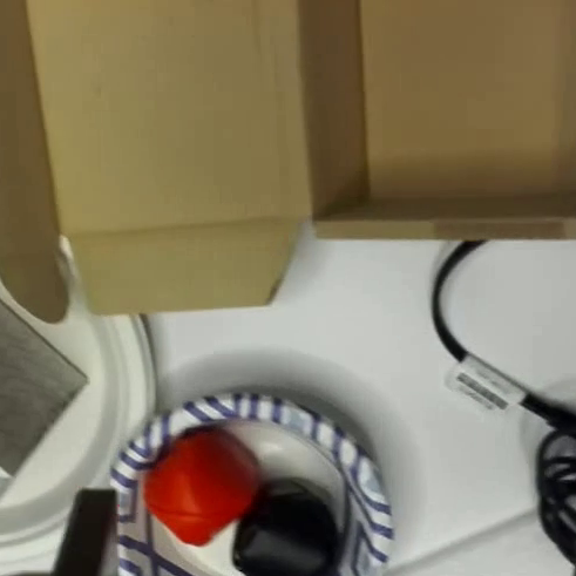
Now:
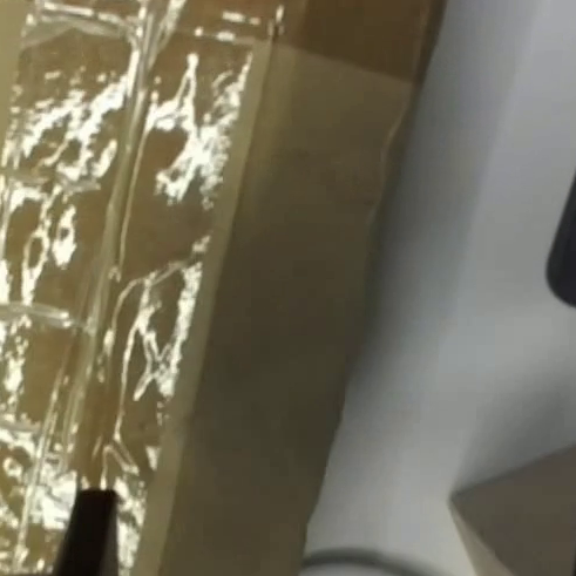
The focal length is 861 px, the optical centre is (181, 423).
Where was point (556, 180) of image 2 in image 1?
out of view
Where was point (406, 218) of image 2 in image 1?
out of view
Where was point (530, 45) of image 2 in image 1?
out of view
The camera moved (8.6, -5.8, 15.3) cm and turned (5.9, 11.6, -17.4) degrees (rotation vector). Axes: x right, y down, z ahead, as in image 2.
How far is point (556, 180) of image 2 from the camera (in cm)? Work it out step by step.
Same point in image 1: out of view, so can't triangulate
Depth by eye: about 24.7 cm
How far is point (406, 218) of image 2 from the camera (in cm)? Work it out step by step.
Same point in image 1: out of view, so can't triangulate
Depth by eye: about 25.1 cm
